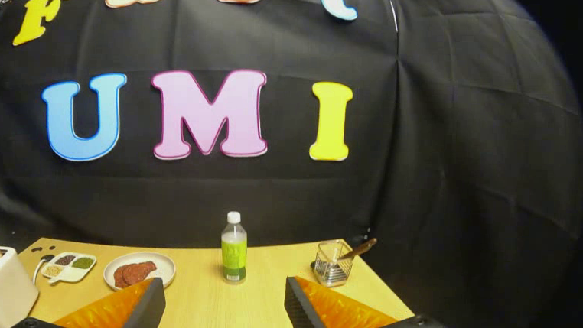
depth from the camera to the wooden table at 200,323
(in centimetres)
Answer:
Roughly 38.3 cm.
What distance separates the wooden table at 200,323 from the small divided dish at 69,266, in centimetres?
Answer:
The distance is about 44.3 cm.
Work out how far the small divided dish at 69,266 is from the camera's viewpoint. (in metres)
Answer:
About 0.433 m from the camera.
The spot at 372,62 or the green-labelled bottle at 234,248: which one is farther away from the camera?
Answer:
The spot at 372,62, by depth.
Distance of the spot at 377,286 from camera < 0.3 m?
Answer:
no
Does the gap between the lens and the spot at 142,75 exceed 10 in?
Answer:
yes
